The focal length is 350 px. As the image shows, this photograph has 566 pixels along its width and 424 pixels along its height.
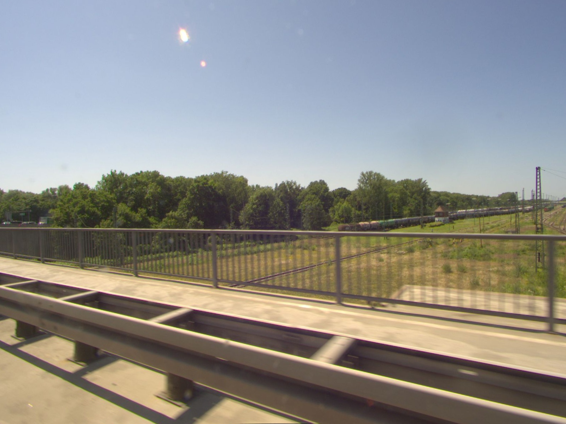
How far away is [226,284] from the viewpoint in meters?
47.8

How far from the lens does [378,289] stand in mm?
41833

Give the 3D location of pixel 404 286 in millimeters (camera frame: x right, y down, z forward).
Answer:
(14995, 8805, 42872)

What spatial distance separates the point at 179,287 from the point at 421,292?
98.3 ft

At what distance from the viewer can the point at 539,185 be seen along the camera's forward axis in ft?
152

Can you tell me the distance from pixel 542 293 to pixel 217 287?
36.9 metres

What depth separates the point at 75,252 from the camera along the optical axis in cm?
888

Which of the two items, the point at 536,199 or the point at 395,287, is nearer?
the point at 395,287

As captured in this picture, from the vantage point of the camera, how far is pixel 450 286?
42.4 meters

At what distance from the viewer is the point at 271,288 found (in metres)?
43.4

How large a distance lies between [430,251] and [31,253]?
76691mm

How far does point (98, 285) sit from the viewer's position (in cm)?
654

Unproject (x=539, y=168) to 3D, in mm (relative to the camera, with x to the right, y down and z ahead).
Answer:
(33803, -5489, 46398)

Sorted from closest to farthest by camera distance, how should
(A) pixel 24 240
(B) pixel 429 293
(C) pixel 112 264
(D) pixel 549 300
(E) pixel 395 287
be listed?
(C) pixel 112 264, (A) pixel 24 240, (D) pixel 549 300, (B) pixel 429 293, (E) pixel 395 287

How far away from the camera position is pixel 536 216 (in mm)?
46675

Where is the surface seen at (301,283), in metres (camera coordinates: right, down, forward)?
(2.41, 9.06, 45.60)

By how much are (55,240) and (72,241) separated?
1.02 metres

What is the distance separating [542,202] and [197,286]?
46898 mm

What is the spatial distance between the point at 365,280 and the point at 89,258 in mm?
42543

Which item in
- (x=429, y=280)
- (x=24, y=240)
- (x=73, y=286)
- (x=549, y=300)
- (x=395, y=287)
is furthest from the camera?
(x=429, y=280)

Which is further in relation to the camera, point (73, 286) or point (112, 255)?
point (112, 255)

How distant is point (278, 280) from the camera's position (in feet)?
161

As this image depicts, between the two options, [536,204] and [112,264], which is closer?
[112,264]
